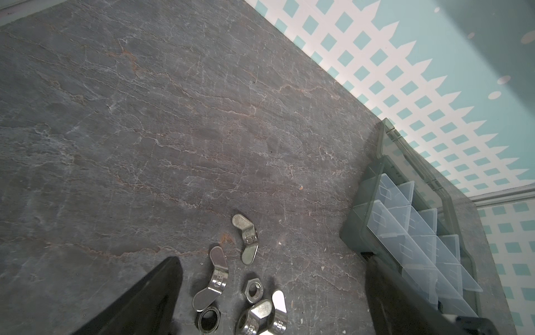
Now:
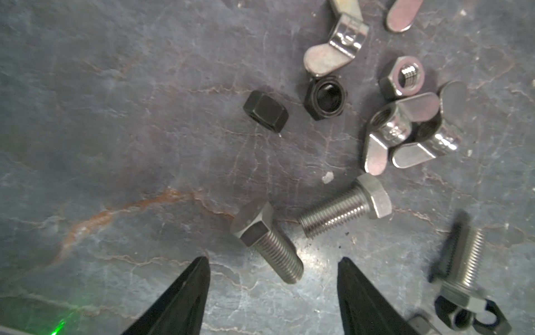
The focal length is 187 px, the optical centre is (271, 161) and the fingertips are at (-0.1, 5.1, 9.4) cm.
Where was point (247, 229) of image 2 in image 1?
out of view
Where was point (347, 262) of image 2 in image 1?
out of view
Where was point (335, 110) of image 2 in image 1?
[213, 328]
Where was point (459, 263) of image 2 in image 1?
out of view
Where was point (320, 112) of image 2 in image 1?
[203, 332]
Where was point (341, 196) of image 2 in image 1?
out of view
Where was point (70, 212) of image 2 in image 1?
out of view
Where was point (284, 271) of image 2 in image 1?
out of view
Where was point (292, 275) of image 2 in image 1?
out of view
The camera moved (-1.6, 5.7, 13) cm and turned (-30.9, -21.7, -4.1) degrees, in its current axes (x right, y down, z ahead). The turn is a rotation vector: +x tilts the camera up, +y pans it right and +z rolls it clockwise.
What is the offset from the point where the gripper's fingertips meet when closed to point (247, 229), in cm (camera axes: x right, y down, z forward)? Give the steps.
In image 1: out of view, so can't triangulate
Depth by eye ≈ 9.3 cm
Right of the camera ≈ -1.2 cm
Down from the camera ≈ 3.1 cm
Offset = (right, down, depth) − fingertips = (-1.2, 3.1, 9.3) − (-0.1, 5.1, 9.4) = (-1.1, -2.0, -0.1) cm
Between the fingers? no
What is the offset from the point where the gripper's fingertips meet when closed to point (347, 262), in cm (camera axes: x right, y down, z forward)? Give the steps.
In image 1: out of view, so can't triangulate
Depth by eye ≈ 8.2 cm
Right of the camera ≈ 3.4 cm
Down from the camera ≈ 4.1 cm
Offset = (right, down, depth) − fingertips = (3.4, 4.1, 8.2) − (-0.1, 5.1, 9.4) = (3.5, -1.0, -1.2) cm
Between the fingers? maybe
